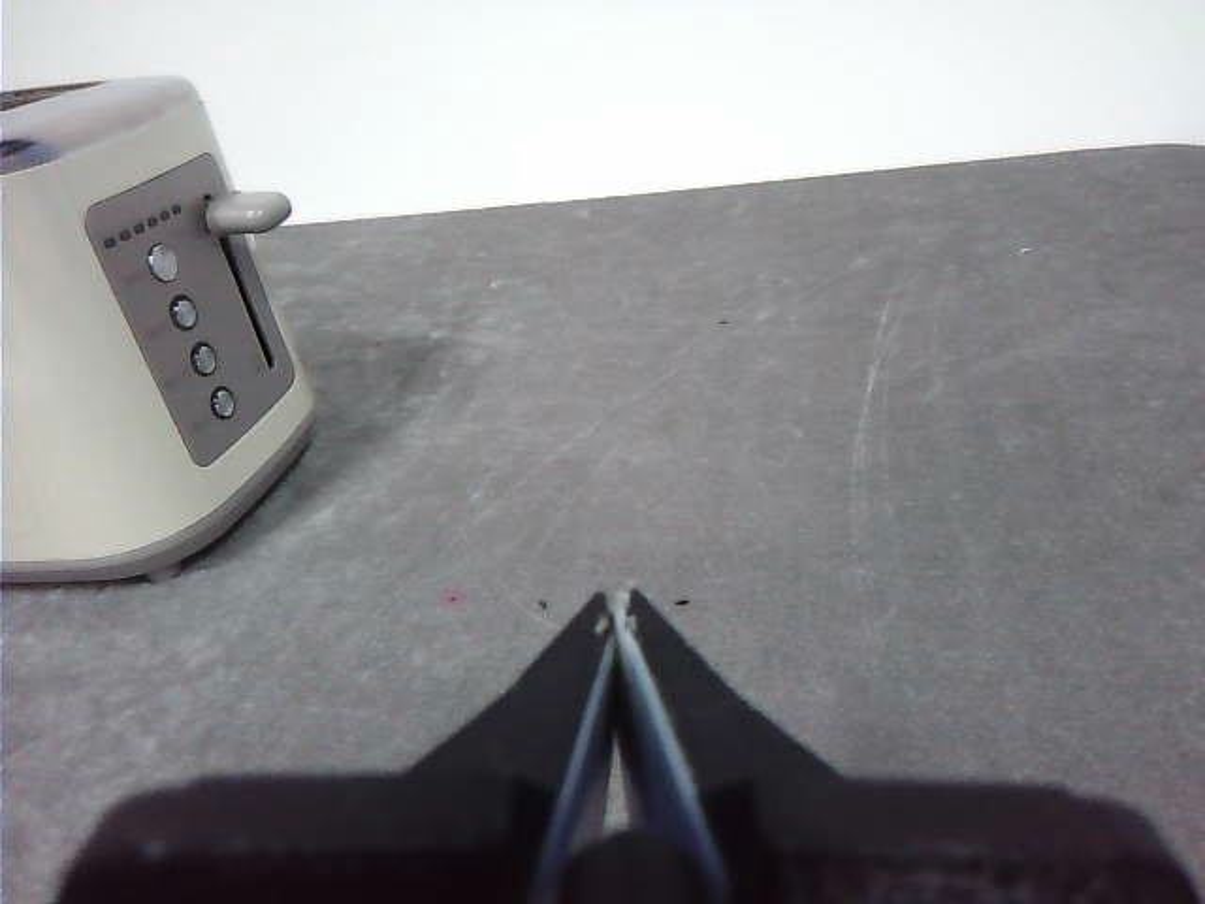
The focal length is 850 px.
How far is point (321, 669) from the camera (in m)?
0.31
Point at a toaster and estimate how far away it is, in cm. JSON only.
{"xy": [113, 319], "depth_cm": 31.2}
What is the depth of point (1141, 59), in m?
0.65
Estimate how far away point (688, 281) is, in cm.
57.5
